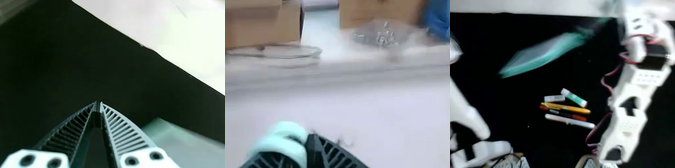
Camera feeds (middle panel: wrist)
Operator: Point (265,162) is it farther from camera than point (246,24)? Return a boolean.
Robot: False
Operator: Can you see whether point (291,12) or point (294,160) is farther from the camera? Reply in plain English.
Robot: Checking point (291,12) against point (294,160), the farther from the camera turns out to be point (291,12).
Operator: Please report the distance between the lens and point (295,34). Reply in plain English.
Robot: Point (295,34) has a depth from the camera of 34.4 centimeters.
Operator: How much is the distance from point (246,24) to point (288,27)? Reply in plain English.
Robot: Point (246,24) and point (288,27) are 4.6 centimeters apart.
